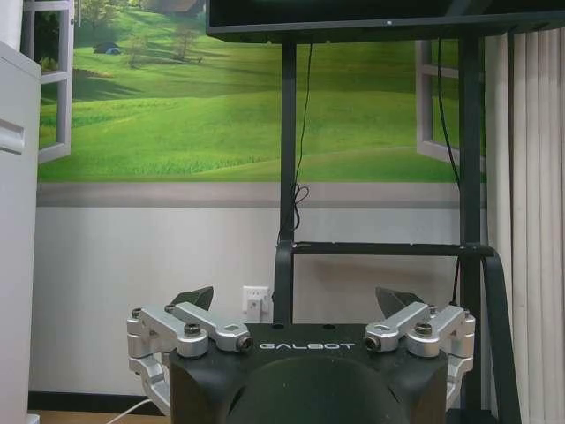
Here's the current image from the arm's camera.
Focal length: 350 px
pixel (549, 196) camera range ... 928 mm
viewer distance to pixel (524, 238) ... 931 mm
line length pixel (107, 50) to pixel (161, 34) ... 194 mm
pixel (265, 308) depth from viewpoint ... 1100 mm
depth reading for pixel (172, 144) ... 1141 mm
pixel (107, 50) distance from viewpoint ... 1162 mm
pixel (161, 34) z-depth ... 1153 mm
